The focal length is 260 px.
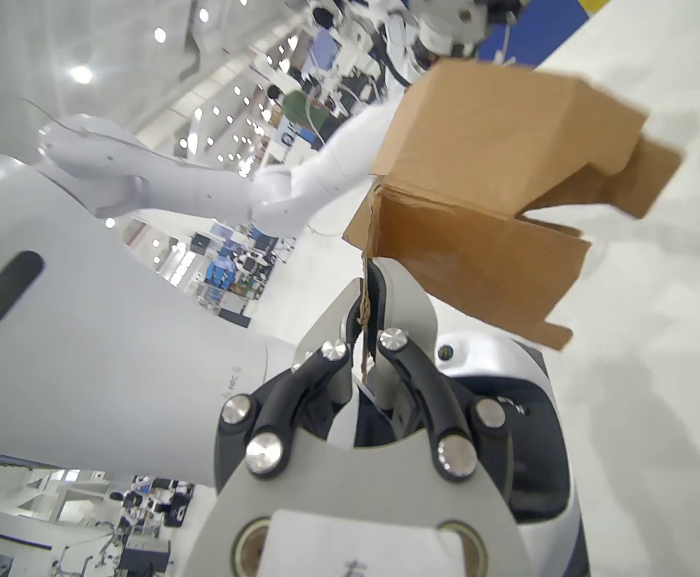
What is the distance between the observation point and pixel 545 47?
106.5 cm

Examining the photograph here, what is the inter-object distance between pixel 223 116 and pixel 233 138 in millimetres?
461

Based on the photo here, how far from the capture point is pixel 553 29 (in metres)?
1.004

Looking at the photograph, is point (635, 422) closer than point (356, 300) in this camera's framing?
No

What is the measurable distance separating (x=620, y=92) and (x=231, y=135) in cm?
687.4

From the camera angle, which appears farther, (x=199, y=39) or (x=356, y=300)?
(x=199, y=39)

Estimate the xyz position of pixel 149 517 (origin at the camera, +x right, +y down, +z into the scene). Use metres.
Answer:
(-3.334, 3.782, 3.632)

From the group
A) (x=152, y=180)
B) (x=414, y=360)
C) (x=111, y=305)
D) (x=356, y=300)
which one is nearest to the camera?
(x=414, y=360)

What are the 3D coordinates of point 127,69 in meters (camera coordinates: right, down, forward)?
(-3.690, -3.272, 3.666)

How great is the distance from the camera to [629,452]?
18.8cm

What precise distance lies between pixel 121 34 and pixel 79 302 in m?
5.629

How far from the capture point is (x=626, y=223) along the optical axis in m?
0.254

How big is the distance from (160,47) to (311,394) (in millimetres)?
6437

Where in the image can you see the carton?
(491, 180)

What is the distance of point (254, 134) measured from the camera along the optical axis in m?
5.732

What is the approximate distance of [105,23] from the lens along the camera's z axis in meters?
2.959

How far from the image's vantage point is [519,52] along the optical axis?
43.06 inches

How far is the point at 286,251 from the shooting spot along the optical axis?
494.5cm
